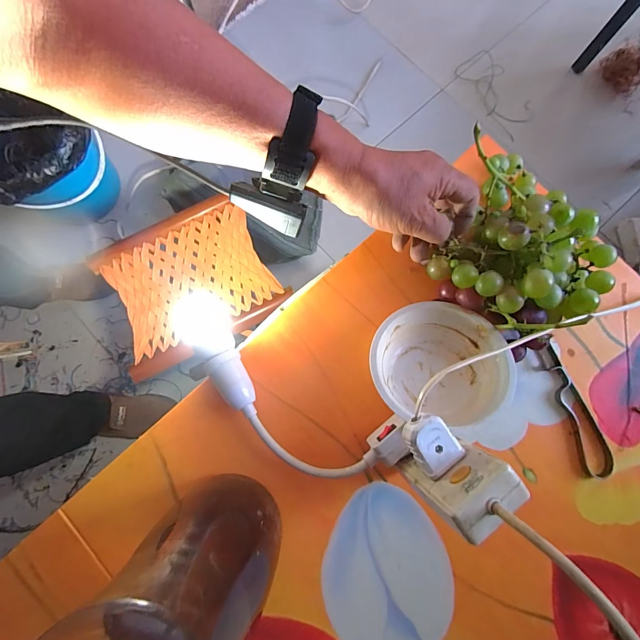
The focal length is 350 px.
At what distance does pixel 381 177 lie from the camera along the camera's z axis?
0.286 meters

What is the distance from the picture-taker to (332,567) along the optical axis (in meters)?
0.334

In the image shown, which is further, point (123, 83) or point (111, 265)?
point (111, 265)

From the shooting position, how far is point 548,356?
355mm

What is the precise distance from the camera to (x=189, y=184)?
2.474 feet

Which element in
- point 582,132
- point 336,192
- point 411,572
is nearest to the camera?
point 336,192

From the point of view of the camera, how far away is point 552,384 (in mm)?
356

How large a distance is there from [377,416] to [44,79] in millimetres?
360

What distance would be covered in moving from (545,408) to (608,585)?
6.54 inches

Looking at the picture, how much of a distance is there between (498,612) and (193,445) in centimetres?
33.5

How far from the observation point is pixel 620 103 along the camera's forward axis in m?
0.976

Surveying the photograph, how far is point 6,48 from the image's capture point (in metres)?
0.189

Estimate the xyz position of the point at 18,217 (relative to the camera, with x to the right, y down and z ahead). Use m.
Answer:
(-0.842, -0.286, 0.973)

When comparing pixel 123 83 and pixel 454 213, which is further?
pixel 454 213

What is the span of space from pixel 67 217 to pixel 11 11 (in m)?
1.003

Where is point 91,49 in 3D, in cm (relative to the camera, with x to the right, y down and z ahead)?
(-13.3, -15.7, 20.2)

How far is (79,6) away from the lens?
19.0 centimetres

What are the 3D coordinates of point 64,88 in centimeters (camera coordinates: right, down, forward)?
(-15.7, -14.3, 21.4)

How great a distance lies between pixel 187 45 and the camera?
0.218m

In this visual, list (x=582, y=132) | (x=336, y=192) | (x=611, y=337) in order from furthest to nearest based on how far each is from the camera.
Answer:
(x=582, y=132)
(x=611, y=337)
(x=336, y=192)

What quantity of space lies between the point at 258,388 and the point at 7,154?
0.993 m

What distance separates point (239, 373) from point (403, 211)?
0.209 meters

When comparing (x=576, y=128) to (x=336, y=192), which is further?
(x=576, y=128)
